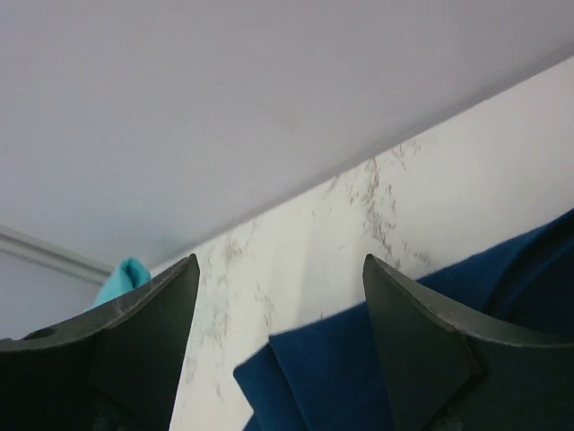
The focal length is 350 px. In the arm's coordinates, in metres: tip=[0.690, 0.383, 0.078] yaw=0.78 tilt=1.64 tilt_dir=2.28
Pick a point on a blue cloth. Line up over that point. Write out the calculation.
Blue cloth: at (523, 289)
Where the gripper would land: (360, 309)
Offset right in the picture ~ 0.070 m
Offset up in the picture ~ -0.030 m, after correcting for the viewing angle (in raw pixels, the point is above the landing spot)
Picture right, in the arm's axes = (cos(yaw), sin(yaw)) = (cos(0.78), sin(0.78)) = (0.711, 0.703)
Picture up, in the arm's axes = (-sin(yaw), cos(yaw)) = (-0.703, 0.711)
Move = offset right * picture right + offset up * picture up = 0.070 * (0.711, 0.703) + (-0.030) * (-0.703, 0.711) = (0.071, 0.028) m
New position = tip + move = (0.690, 0.383) + (0.071, 0.028) = (0.761, 0.411) m
Distance to move = sqrt(0.071**2 + 0.028**2) = 0.076 m
Lined up before the move (within 0.02 m)? 0.076 >= 0.02, so no
